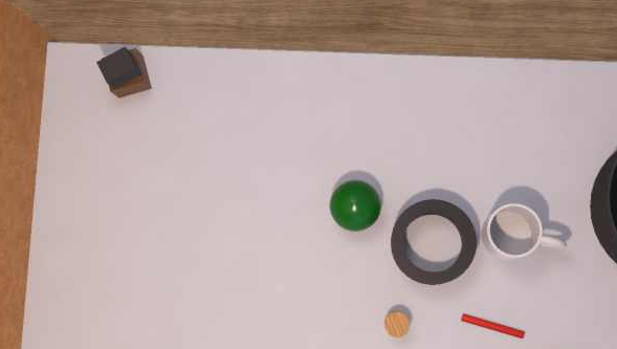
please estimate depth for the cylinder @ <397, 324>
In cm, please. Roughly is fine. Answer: Somewhere near 130 cm.
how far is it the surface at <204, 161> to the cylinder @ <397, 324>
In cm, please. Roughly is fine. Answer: That's roughly 33 cm.
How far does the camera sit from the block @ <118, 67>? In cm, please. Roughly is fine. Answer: That's 131 cm.
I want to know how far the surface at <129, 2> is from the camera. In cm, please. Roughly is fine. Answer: Close to 235 cm.
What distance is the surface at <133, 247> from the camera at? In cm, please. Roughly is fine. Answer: Roughly 137 cm.
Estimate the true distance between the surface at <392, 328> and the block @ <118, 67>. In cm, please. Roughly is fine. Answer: It's about 48 cm.
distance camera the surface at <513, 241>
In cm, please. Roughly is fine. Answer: Close to 133 cm.
